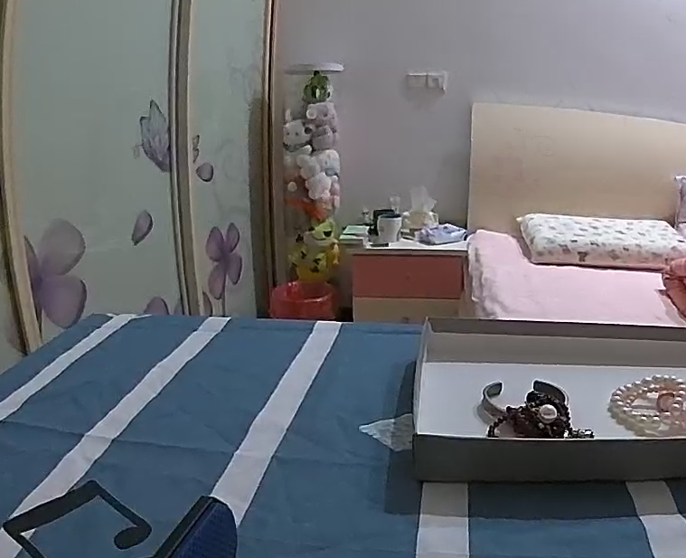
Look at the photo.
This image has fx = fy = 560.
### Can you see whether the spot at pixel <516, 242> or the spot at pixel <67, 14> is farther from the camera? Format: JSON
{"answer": "spot at pixel <516, 242>"}

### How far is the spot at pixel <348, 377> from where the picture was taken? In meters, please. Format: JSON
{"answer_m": 0.48}

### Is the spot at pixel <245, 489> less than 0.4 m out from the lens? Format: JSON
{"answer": true}

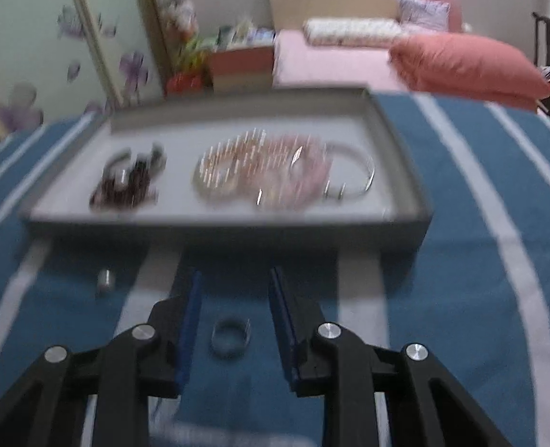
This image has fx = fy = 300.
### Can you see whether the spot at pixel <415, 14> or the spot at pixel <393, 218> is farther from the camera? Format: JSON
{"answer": "spot at pixel <415, 14>"}

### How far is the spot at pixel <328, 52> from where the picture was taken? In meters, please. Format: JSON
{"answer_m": 1.43}

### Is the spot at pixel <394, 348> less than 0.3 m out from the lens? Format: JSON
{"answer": true}

